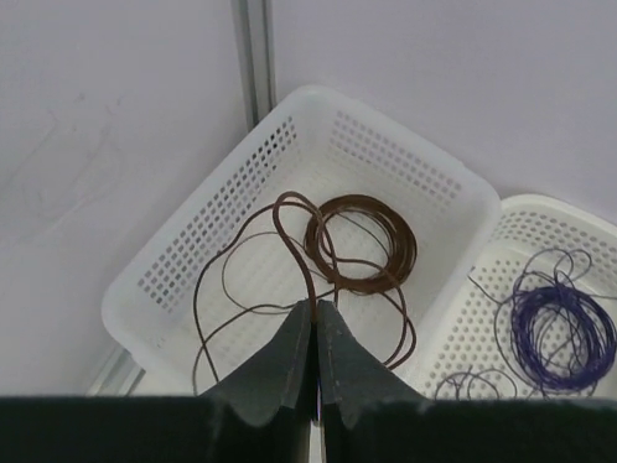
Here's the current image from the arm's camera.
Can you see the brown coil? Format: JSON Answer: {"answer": true}
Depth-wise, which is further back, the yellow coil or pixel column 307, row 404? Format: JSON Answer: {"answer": null}
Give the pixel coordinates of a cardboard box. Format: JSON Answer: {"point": null}
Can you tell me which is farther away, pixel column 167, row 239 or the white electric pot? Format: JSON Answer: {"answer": null}
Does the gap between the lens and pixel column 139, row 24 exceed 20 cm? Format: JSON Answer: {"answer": true}
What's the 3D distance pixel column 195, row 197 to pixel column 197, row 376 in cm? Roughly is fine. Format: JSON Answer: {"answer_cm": 19}
